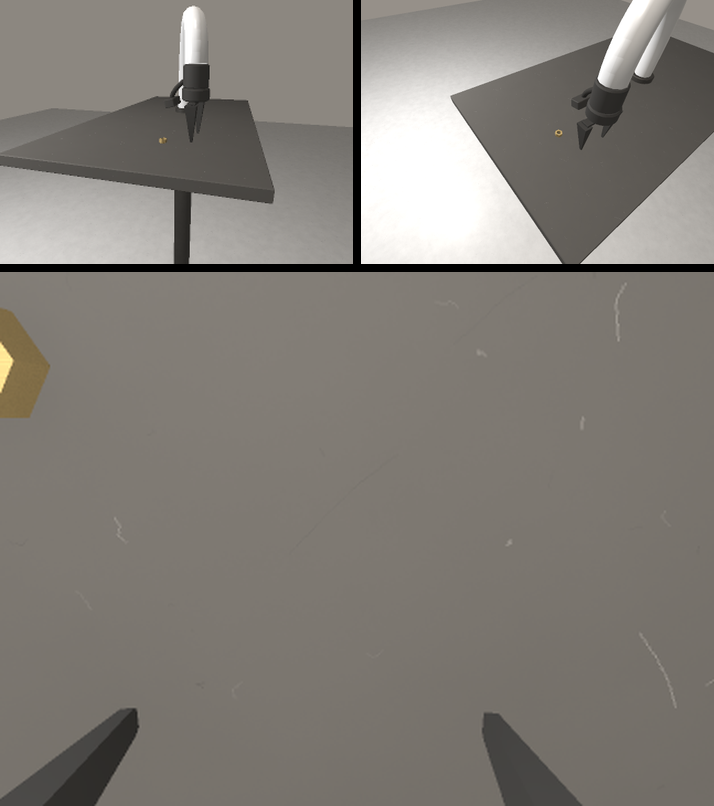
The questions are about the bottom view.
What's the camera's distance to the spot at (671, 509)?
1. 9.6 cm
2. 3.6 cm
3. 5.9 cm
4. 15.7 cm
1. 9.6 cm
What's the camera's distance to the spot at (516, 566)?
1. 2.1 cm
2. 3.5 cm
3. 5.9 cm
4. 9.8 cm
4. 9.8 cm
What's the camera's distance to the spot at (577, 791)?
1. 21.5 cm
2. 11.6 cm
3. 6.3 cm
2. 11.6 cm
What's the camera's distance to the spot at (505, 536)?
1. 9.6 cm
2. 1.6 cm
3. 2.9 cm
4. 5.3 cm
1. 9.6 cm
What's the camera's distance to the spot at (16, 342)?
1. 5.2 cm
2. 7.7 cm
2. 7.7 cm
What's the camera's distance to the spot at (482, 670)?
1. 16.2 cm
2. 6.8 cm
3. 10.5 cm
3. 10.5 cm
